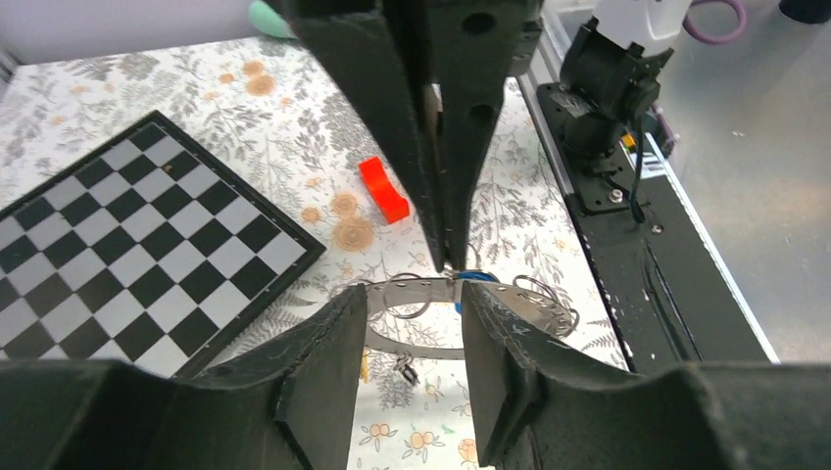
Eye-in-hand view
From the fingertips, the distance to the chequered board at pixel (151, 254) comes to 38.7 centimeters.
